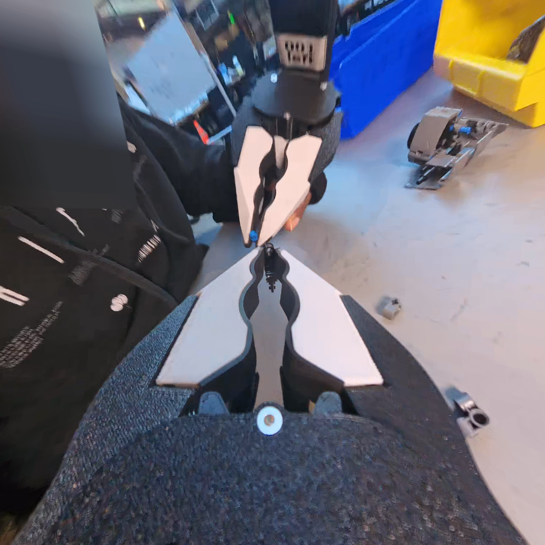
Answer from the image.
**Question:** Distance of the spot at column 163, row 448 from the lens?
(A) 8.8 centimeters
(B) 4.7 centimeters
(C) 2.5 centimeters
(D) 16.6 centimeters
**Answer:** B

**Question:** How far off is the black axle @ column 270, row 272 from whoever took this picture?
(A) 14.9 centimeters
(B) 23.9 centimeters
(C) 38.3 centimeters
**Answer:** A

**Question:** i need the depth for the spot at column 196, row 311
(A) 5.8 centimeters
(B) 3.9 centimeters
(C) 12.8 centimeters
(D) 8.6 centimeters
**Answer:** D

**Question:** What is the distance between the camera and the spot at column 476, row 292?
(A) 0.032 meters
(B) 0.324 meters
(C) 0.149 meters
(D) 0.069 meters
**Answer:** C

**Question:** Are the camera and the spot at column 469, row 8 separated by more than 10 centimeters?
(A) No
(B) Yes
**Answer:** B

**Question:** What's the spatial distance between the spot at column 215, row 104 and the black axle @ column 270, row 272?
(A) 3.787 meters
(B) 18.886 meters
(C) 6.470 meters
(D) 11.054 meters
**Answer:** A

